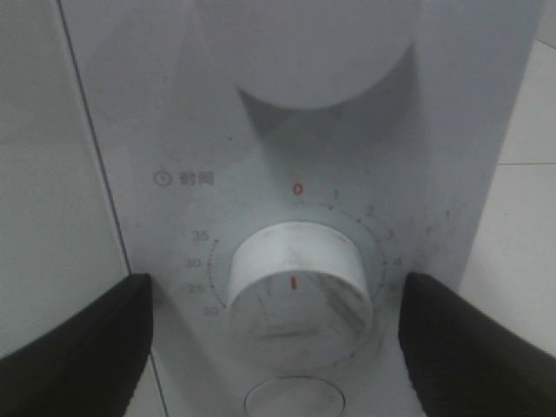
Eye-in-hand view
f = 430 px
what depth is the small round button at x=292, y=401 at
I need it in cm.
Roughly 15.2 cm
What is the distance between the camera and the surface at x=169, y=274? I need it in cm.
Roughly 12.1 cm
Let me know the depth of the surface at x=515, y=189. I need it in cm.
Roughly 36.0 cm
